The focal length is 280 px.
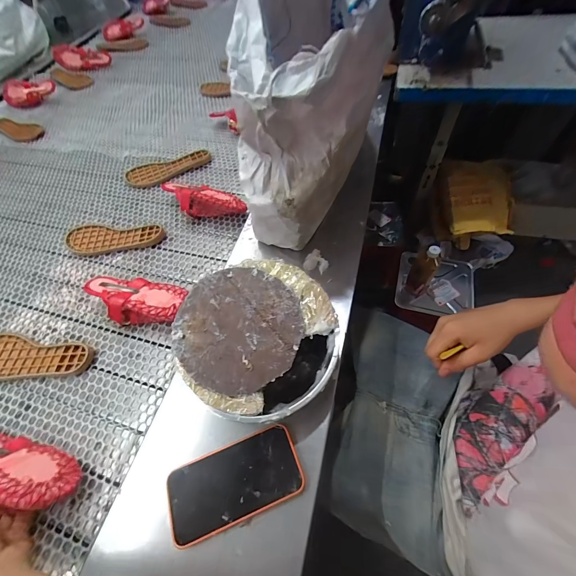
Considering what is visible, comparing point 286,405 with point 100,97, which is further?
point 100,97

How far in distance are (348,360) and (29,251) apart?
73.0 cm

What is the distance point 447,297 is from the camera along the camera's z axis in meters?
0.90

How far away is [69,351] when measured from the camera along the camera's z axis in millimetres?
483

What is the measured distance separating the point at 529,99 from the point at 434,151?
0.915 feet

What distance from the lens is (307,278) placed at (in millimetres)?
430

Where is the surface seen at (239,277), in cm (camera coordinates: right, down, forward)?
(-7.5, -1.7, 43.8)

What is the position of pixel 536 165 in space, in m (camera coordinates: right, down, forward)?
(0.994, -0.488, 1.128)

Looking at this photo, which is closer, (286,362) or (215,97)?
(286,362)

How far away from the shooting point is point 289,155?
42.6cm

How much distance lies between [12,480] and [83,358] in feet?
0.56

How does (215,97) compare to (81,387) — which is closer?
(81,387)

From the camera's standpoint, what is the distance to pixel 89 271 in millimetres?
588

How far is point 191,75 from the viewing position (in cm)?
95.0

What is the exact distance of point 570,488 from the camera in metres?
0.18

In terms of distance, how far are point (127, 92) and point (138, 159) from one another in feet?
1.28

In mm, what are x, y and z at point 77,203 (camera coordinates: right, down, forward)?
(-520, -208, 695)

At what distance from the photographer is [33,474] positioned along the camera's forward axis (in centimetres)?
36.1

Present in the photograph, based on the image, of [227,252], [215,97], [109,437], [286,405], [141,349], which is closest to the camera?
[286,405]

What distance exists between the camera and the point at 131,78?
98.8 centimetres

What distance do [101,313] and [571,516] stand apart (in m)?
0.64

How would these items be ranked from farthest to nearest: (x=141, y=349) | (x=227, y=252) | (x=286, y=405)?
(x=227, y=252) → (x=141, y=349) → (x=286, y=405)

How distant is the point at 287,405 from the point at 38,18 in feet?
5.23
